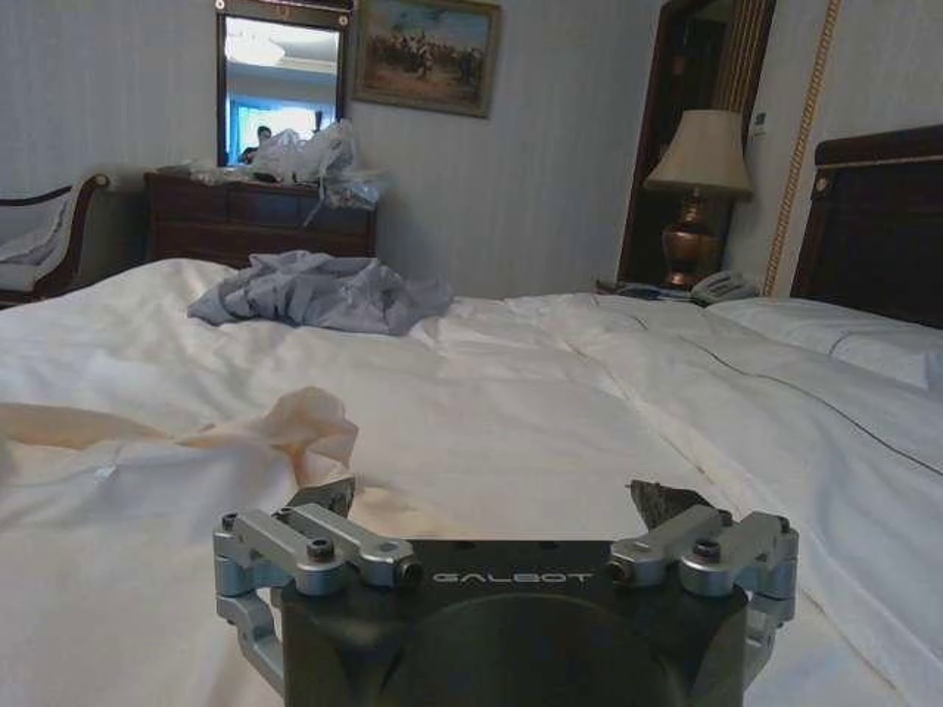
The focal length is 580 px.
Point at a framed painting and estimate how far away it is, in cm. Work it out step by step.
Location: (428, 52)
Opposite edges: (358, 43), (495, 61)
Size in pixels = sqrt((495 - 358)**2 + (61 - 43)**2) = 138 px
Real size ~ 80.0 cm
Distance = focal length * real size / size in pixels = 580 * 80.0 / 138 = 336.2 cm
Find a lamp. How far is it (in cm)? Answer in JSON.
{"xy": [702, 165], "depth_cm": 226.2}
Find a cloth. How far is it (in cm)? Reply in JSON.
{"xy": [296, 287], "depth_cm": 112.2}
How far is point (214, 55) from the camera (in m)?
3.21
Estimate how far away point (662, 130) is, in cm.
347.3
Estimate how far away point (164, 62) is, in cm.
320.0
